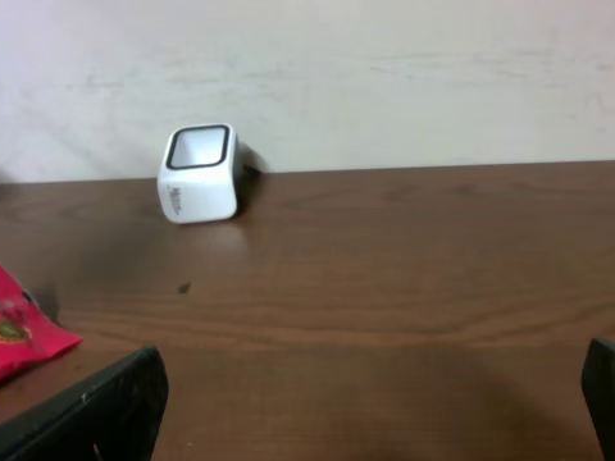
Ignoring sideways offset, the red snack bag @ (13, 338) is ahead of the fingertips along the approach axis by eighteen centimetres.
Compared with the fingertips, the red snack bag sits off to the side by twenty-seven centimetres left.
